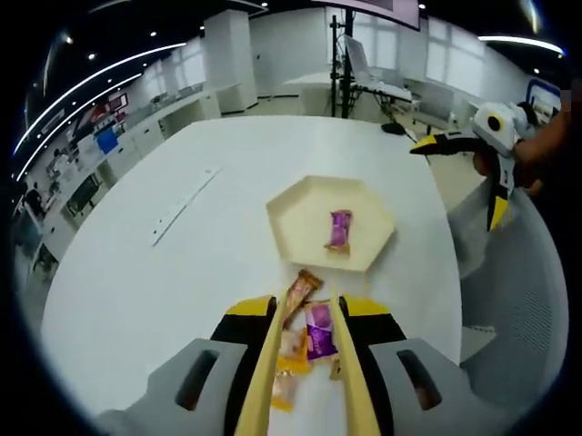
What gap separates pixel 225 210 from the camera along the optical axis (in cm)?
37.3

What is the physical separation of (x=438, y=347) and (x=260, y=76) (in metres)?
5.177

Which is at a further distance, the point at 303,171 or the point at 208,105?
the point at 208,105

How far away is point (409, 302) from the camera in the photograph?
0.223 meters

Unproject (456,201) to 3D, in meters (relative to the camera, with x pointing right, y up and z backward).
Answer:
(1.456, 0.132, -1.426)

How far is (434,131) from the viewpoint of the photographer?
2.537 metres

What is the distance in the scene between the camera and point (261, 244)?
31.0cm

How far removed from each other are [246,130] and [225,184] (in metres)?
0.373

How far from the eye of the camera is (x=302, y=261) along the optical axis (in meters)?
0.264

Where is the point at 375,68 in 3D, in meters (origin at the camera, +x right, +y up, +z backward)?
(1.477, 3.117, -3.010)

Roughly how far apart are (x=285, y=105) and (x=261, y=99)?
1130 millimetres

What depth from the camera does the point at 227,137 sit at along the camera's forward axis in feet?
2.151

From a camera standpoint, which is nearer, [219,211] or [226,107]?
[219,211]

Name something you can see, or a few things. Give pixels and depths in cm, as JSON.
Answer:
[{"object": "white table", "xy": [164, 272], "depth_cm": 26.8}, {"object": "purple packet", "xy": [320, 331], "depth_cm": 19.6}, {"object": "orange-brown packet", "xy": [302, 288], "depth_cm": 24.2}, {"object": "cream hexagonal tray", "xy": [291, 218], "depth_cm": 34.1}]

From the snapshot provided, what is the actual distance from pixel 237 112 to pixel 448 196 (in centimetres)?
409.8

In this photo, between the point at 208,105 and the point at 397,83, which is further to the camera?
the point at 397,83

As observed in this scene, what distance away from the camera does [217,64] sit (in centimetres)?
282.9

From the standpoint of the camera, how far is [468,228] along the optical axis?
0.281 metres
